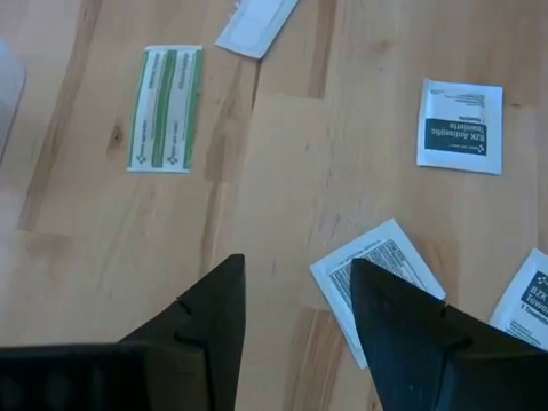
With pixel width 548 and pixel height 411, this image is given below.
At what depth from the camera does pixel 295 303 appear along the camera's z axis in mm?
205

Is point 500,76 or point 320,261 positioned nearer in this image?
point 320,261

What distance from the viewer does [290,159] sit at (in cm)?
22.6

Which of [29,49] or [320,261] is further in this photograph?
[29,49]

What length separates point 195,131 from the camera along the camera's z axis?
0.765 ft

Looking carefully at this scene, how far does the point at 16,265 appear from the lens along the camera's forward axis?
216 millimetres

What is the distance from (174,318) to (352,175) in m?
0.172

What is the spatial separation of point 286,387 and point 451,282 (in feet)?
0.349

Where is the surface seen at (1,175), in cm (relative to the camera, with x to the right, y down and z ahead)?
(-17.3, -1.9, 23.0)

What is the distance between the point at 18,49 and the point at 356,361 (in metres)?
0.298

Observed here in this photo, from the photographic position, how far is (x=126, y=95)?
241 mm

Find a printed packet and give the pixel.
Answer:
[342,275]

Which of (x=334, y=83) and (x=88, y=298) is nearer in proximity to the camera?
(x=88, y=298)

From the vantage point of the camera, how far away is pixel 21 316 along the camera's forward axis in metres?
0.209

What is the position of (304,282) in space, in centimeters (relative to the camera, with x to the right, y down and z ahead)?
(1.7, 4.3, 20.8)

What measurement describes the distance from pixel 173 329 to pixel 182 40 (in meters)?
0.234

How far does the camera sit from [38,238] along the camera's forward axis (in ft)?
0.720

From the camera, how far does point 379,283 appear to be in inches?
3.43
